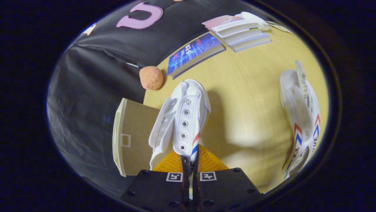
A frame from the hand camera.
### I'm checking: the spot at (137,108) further than 0.2m from the camera?
Yes

### Is it more than 0.18m from the camera to the blue book at (194,54)?
Yes

### please estimate depth for the white canvas shoe at (185,117)
Answer in meters.
The range from the camera to the white canvas shoe at (185,117) is 0.123m.

### How much more distant from the viewpoint is the orange fuzzy ball at (151,77) than the yellow wooden table at (250,97) in meters?
Compared with the yellow wooden table at (250,97), the orange fuzzy ball at (151,77) is farther from the lens by 0.214m.

### what depth is the spot at (225,99) at
Answer in meters.
The spot at (225,99) is at a depth of 0.225m.

### how much farther is the spot at (248,102) compared to the spot at (272,125)
Answer in meters.
The distance from the camera to the spot at (248,102) minus the distance to the spot at (272,125) comes out to 0.048m.

### What distance is the spot at (111,83) from the camera at in meters?
In this image, the depth of the spot at (111,83) is roughly 0.544m.

